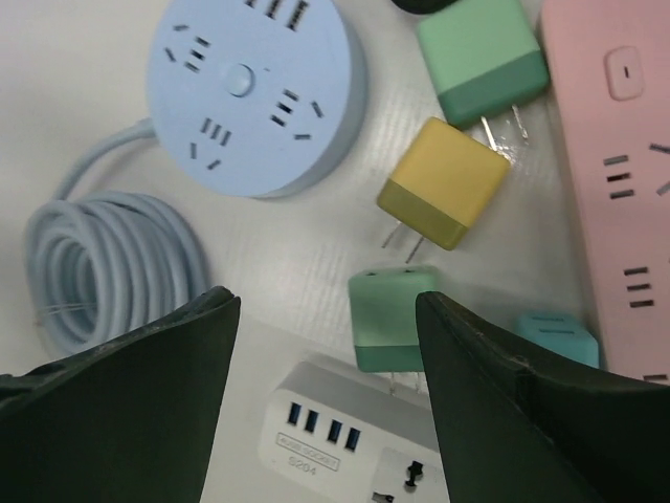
Moving the round blue socket hub @ (257, 86) over to the teal plug @ (382, 293) requires a horizontal shift in the frame to the right.
Relative to the green charger @ (483, 52), the gripper is on the left.
Centring the yellow plug @ (447, 177) horizontally in the photo means moving it to the left.
The white power strip @ (345, 439) is the target; the vertical direction the green charger @ (483, 52) needs to travel in the image is down.
Measured along the camera's axes, the move that sends the white power strip @ (345, 439) to where the round blue socket hub @ (257, 86) is comes to 0.041 metres left, 0.166 metres up and 0.008 metres back.
